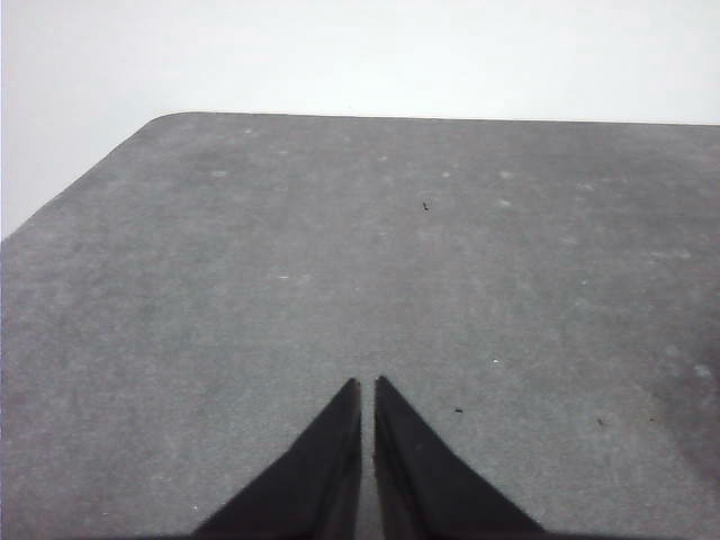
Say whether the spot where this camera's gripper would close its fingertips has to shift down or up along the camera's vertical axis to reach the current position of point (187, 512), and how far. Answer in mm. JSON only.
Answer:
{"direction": "down", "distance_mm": 74}

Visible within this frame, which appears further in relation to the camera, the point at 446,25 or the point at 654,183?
the point at 446,25

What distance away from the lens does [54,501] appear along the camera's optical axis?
0.222 metres

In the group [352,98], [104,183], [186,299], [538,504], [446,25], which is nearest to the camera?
[538,504]

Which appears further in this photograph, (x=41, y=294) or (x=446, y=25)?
(x=446, y=25)

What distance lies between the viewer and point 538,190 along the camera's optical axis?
0.518 m

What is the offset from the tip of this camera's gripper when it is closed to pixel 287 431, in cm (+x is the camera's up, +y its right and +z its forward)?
(-5.1, -4.2, 13.4)

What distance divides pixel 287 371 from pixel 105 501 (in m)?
0.106

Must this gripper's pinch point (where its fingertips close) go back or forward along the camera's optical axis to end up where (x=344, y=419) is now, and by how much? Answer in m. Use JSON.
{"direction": "back", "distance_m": 0.024}

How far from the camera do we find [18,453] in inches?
9.50

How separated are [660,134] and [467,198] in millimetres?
359

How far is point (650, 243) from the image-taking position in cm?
43.2

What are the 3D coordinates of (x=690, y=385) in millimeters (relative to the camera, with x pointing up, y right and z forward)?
(-65, 183, 292)

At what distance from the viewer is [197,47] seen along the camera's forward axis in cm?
66.4

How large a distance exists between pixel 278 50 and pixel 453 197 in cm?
33.9

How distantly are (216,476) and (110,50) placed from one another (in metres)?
0.630

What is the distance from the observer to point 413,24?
25.67 inches

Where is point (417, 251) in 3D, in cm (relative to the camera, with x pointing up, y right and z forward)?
(1.5, 4.0, 41.2)

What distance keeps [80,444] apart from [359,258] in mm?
223

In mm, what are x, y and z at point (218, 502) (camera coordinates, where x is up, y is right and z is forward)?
(-101, -65, 224)

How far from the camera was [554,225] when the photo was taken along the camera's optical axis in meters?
0.456

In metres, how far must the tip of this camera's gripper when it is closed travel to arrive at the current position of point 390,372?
0.174

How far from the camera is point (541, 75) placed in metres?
0.688

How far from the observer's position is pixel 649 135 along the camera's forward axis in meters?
0.675

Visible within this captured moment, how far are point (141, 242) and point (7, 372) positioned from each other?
151 mm

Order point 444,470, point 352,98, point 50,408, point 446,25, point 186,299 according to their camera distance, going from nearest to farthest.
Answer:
point 444,470
point 50,408
point 186,299
point 446,25
point 352,98

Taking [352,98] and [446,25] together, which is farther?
[352,98]
